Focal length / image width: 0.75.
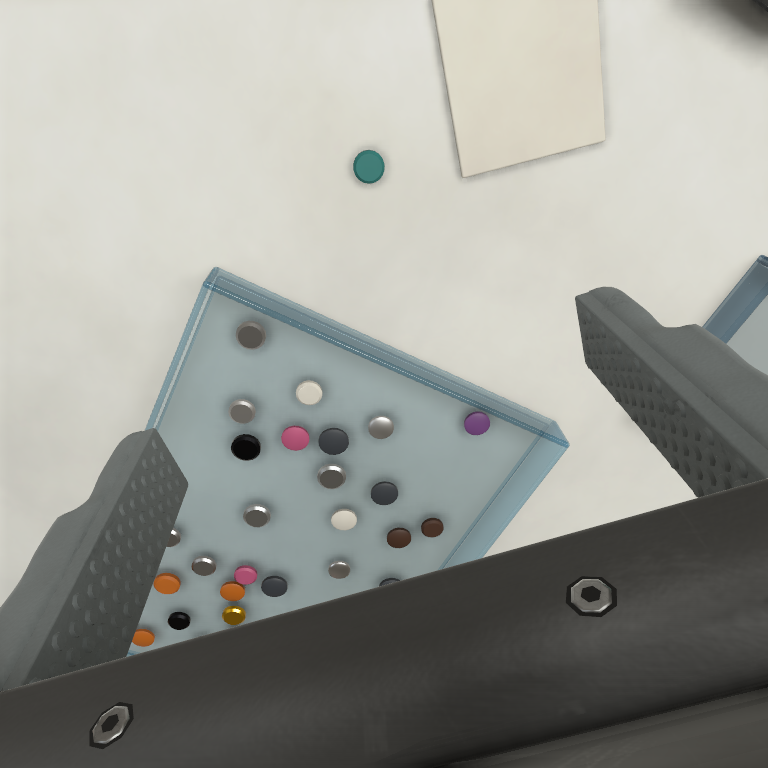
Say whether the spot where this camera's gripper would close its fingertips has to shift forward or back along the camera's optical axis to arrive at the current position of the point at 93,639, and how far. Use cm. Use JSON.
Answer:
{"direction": "back", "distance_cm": 4.7}

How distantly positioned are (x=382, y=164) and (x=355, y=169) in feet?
0.073

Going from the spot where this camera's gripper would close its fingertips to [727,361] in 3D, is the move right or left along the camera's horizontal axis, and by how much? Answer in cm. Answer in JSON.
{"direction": "right", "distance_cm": 6.3}

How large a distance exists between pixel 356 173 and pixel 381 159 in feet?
0.075

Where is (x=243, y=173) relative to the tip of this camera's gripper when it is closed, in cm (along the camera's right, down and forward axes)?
(-11.1, -17.5, 32.7)

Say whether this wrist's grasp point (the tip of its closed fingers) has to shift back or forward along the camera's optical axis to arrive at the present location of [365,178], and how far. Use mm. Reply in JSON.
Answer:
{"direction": "forward", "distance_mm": 328}

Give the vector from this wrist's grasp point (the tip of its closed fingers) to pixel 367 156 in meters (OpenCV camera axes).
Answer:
(-0.010, -0.186, 0.320)

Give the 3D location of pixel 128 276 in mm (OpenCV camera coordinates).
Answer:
(-223, -94, 514)

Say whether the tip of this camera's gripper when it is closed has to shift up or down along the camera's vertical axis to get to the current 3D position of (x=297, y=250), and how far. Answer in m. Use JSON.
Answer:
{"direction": "up", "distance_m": 0.119}

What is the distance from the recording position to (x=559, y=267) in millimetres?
532

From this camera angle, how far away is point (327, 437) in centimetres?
59.0

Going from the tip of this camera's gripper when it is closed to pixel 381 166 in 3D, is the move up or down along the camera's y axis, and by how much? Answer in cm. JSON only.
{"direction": "up", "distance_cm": 17.9}

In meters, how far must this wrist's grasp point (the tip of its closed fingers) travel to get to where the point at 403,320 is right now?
0.401

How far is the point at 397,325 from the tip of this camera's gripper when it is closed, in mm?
402

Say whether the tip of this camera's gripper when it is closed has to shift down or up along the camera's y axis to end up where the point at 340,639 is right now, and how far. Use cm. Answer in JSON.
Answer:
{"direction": "down", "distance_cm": 2.4}

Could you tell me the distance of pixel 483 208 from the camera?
0.504m

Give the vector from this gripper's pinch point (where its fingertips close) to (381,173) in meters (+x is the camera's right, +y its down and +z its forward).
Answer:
(0.002, -0.175, 0.327)

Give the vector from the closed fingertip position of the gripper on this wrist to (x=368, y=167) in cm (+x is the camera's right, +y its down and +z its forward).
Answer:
(-0.9, -17.8, 32.4)

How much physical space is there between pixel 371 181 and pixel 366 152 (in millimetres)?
23

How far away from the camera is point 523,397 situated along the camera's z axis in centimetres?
59.4
